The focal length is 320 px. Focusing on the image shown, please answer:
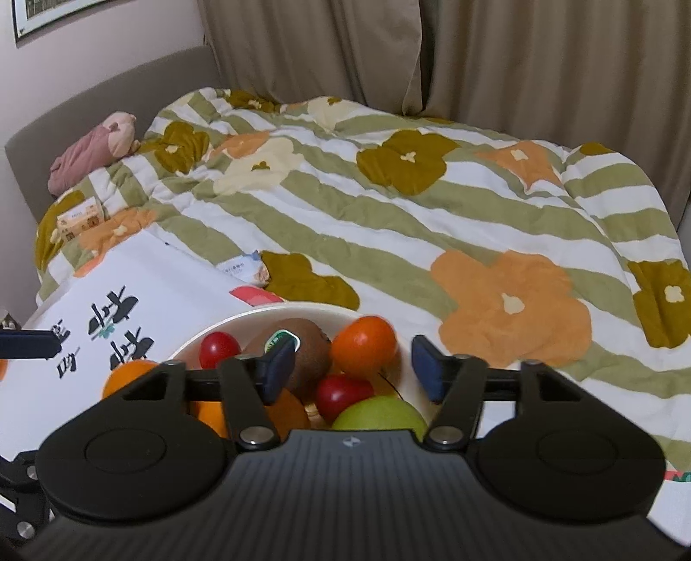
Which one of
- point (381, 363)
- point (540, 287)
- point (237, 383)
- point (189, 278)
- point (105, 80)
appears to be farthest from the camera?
point (105, 80)

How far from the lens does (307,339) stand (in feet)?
0.616

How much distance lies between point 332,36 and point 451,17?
17.94 inches

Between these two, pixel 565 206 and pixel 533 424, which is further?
pixel 565 206

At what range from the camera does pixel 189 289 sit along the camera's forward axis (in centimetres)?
28.6

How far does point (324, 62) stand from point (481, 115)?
2.042 feet

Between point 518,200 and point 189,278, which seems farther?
point 518,200

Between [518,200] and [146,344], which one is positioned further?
[518,200]

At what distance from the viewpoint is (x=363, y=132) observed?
3.043 ft

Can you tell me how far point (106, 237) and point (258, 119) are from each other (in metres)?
0.726

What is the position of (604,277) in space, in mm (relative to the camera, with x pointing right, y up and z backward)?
(432, -21, -419)

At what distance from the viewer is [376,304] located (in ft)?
1.571

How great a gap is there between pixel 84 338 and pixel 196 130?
99.2 cm

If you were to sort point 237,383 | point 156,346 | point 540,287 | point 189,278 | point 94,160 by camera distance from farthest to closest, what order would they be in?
point 94,160 > point 540,287 > point 189,278 > point 156,346 > point 237,383

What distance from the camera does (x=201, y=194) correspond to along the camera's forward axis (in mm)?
798

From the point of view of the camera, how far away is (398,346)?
0.623ft

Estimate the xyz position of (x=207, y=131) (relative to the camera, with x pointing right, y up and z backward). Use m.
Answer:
(-0.510, 0.480, -1.009)

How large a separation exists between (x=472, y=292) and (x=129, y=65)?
155.9cm

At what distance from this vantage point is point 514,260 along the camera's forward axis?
50.3 centimetres

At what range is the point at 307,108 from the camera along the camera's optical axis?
1.170 meters

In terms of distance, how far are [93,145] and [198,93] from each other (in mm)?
497

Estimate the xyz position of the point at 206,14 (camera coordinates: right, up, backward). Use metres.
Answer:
(-0.716, 1.257, -1.117)

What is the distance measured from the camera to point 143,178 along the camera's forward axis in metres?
0.828
